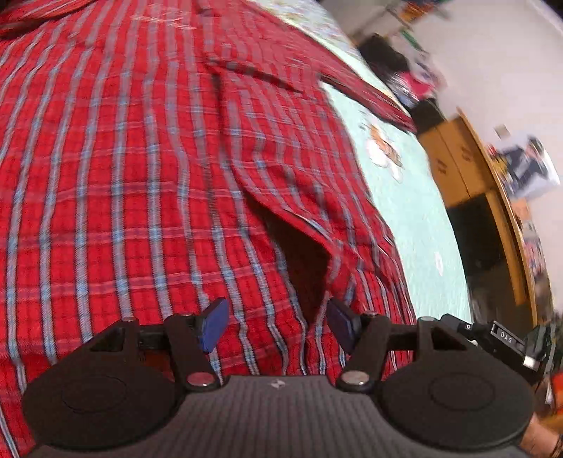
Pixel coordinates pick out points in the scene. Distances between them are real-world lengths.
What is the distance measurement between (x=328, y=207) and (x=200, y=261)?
0.151 meters

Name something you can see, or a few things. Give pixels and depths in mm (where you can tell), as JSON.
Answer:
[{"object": "pale green bedspread", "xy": [408, 197], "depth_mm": 463}, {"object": "black fitting", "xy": [506, 338]}, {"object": "red plaid shirt", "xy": [140, 183], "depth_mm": 162}, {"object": "cabinet", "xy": [450, 157], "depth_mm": 1027}]

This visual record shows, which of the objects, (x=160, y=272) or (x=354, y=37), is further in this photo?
(x=354, y=37)

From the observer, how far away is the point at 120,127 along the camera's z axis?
0.534 ft

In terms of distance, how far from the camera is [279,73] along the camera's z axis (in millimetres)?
316

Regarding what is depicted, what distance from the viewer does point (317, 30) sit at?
60.8 cm

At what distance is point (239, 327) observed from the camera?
175 millimetres

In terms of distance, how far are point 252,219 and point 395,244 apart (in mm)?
248

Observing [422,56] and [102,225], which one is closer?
[102,225]

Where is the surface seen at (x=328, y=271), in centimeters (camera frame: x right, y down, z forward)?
(4.5, 2.8, 22.8)

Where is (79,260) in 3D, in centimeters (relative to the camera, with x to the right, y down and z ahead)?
(-11.7, 1.2, 12.2)

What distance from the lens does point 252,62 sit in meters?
0.296

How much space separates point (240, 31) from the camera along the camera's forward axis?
322mm

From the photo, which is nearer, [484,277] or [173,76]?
[173,76]

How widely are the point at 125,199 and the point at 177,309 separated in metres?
0.080

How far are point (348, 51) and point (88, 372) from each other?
95.5 cm

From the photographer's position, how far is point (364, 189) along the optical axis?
339 mm

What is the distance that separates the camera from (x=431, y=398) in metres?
0.046
